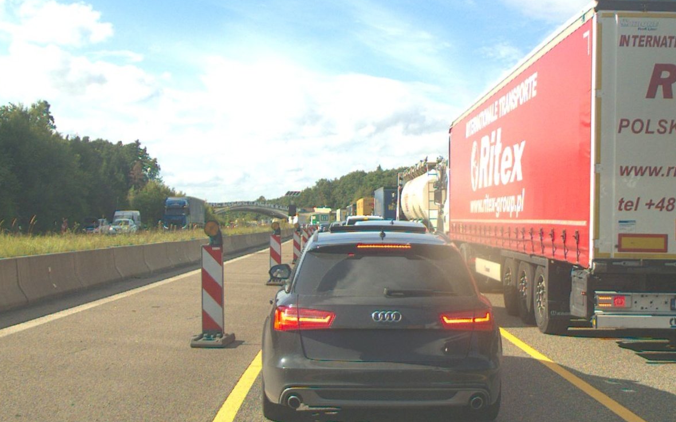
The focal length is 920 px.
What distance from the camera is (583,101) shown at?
10.8m

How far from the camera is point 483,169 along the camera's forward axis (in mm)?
18645

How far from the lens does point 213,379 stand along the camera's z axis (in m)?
9.08

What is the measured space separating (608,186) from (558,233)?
1.78 metres

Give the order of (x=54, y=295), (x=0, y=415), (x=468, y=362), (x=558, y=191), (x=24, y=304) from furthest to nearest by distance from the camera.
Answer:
1. (x=54, y=295)
2. (x=24, y=304)
3. (x=558, y=191)
4. (x=0, y=415)
5. (x=468, y=362)

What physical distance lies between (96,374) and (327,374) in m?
3.82

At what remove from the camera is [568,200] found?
10.2 meters

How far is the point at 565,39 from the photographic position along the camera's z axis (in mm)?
11932

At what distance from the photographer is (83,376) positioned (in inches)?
365

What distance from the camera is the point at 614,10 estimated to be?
33.4ft

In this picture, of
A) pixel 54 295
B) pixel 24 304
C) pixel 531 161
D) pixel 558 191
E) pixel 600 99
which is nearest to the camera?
pixel 600 99

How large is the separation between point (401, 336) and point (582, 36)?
19.5ft

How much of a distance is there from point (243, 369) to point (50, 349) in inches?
109

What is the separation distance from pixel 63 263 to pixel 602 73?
529 inches

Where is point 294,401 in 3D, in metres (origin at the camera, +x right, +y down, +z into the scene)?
(-0.30, 1.26, 6.45)

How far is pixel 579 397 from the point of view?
8180 millimetres

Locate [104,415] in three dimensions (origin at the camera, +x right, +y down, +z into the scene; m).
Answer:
(-1.84, 1.54, 7.37)

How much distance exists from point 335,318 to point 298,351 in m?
0.33

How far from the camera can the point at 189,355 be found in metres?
11.3

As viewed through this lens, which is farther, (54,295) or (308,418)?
(54,295)

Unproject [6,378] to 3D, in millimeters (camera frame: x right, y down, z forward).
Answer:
(-3205, 1549, 9086)

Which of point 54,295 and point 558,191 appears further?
point 54,295

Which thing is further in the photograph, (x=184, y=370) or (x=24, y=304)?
(x=24, y=304)
